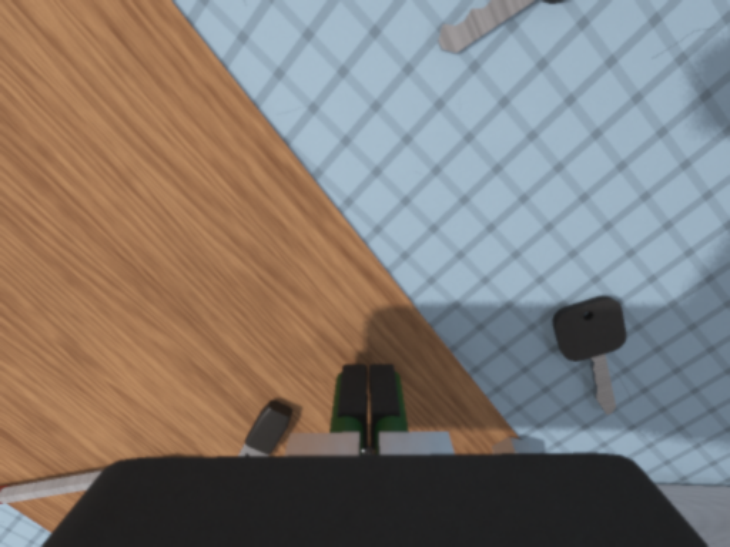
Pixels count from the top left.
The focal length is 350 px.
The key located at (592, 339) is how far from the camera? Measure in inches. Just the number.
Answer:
5.4
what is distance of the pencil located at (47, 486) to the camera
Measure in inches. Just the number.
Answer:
6.8
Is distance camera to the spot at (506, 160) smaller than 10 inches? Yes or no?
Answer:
yes
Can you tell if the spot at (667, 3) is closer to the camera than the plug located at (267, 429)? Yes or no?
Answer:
yes
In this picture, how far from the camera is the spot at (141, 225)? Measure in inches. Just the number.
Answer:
5.1
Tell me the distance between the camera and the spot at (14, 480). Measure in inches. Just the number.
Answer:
7.2
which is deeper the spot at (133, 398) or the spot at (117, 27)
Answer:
spot at (133, 398)
